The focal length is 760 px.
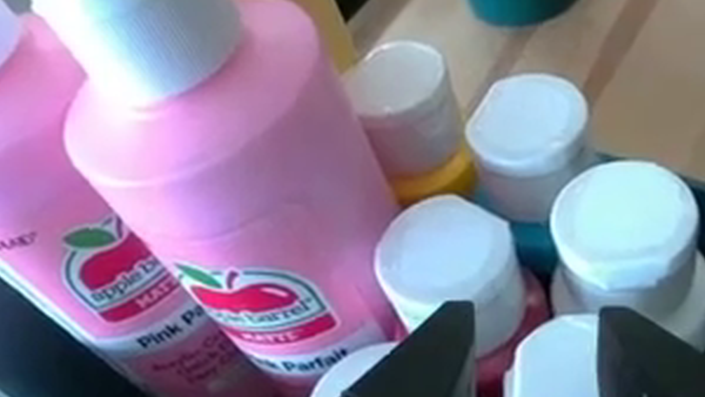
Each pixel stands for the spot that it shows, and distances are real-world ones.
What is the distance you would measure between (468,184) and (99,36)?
0.319 ft

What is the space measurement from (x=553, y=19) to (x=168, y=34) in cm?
25.0

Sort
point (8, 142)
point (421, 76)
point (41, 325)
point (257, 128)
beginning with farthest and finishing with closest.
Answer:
point (41, 325)
point (421, 76)
point (8, 142)
point (257, 128)

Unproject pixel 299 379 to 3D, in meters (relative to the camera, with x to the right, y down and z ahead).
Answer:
(-0.012, 0.042, 0.180)

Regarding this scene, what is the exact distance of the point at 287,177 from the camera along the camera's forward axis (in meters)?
0.14

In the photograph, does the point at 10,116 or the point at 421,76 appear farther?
the point at 421,76

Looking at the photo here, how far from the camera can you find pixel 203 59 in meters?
0.13

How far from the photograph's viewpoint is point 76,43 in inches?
4.91

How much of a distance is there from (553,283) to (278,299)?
5.6cm

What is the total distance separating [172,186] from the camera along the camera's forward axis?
0.13m

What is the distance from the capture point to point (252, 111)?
130mm

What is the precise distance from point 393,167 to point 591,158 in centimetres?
4.8

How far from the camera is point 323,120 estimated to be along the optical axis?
0.14 metres

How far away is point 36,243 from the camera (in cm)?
16.4

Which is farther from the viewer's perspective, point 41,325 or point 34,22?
point 41,325

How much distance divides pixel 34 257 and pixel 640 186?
122 mm

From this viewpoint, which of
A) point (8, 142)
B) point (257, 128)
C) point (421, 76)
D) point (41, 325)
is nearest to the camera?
point (257, 128)

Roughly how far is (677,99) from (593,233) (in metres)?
0.17

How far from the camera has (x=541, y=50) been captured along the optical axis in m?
0.33

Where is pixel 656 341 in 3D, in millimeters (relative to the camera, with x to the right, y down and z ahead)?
(36, 17, 86)

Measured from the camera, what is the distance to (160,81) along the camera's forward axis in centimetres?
12.9

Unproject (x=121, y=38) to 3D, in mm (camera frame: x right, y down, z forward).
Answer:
(-34, -24, 122)
